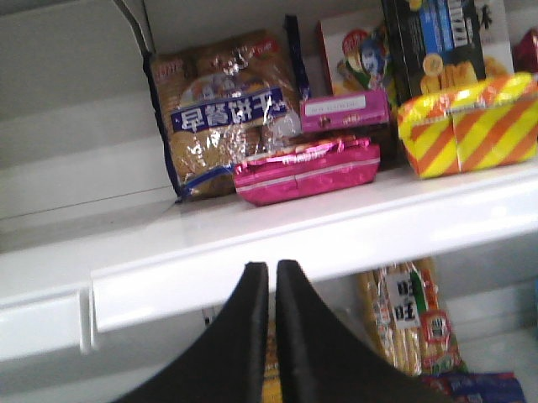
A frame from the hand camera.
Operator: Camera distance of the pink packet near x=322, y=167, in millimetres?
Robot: 345 mm
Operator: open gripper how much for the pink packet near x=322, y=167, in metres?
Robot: 0.042 m
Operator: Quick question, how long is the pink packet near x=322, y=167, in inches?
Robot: 4.8 in
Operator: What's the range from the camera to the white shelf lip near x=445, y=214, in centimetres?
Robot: 25.1 cm
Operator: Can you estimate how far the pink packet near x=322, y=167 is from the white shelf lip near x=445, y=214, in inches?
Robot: 4.6 in
